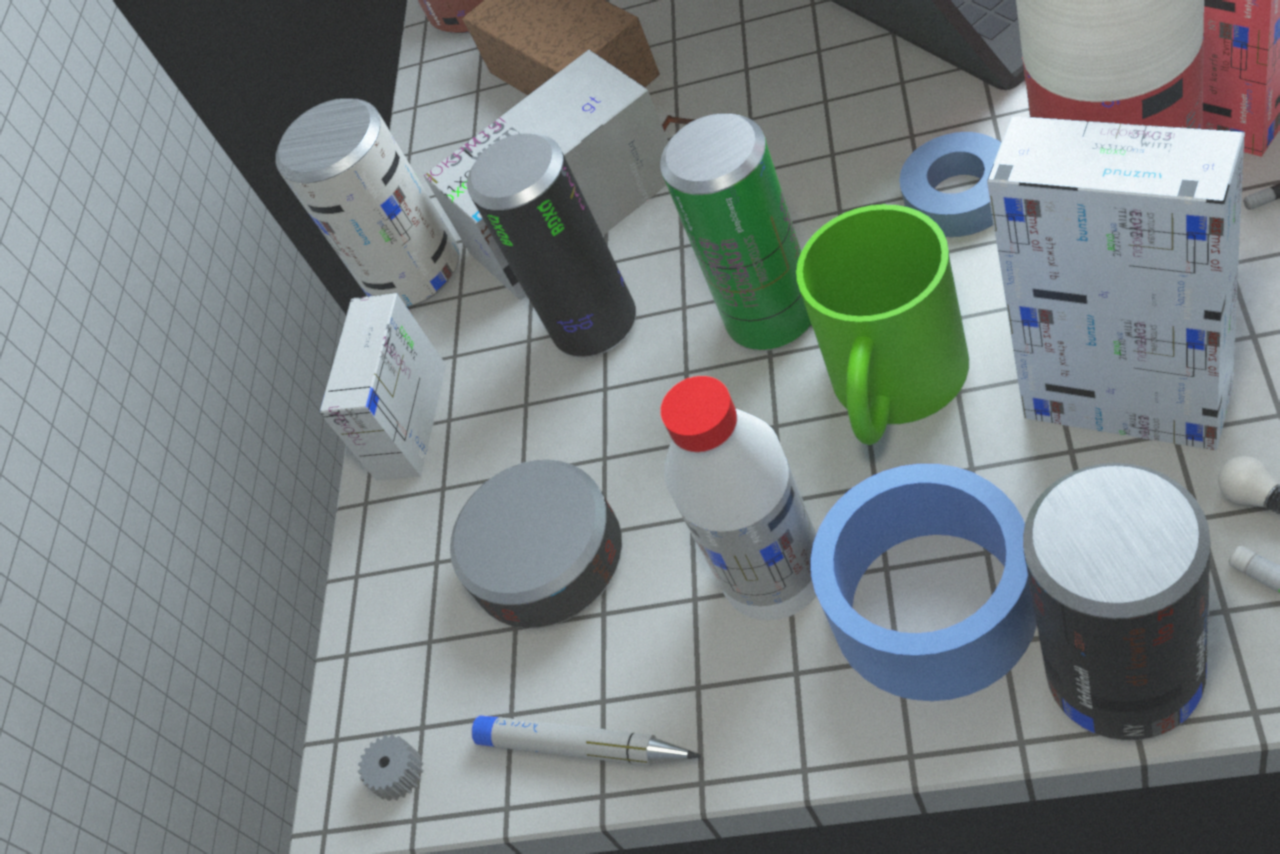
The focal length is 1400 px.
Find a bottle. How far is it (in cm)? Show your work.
Position in the image: (738, 500)
Edge pixels: (684, 520), (791, 474)
Apparent span = √((791 − 684)² + (520 − 474)²) = 116 px
Physical span ≈ 5.1 cm
Depth = focal length × physical span ÷ apparent span = 1400 × 5.1 ÷ 116 = 61.6 cm
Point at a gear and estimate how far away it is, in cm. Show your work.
Position in the image: (390, 767)
Edge pixels: (366, 748), (415, 787)
Apparent span = √((415 − 366)² + (787 − 748)²) = 63 px
Physical span ≈ 3.1 cm
Depth = focal length × physical span ÷ apparent span = 1400 × 3.1 ÷ 63 = 68.9 cm
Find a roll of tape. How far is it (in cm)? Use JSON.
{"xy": [946, 165], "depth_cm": 79.9}
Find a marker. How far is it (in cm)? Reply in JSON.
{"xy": [576, 741], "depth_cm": 65.9}
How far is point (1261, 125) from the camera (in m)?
0.730
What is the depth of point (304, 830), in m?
0.692
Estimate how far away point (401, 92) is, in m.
1.013
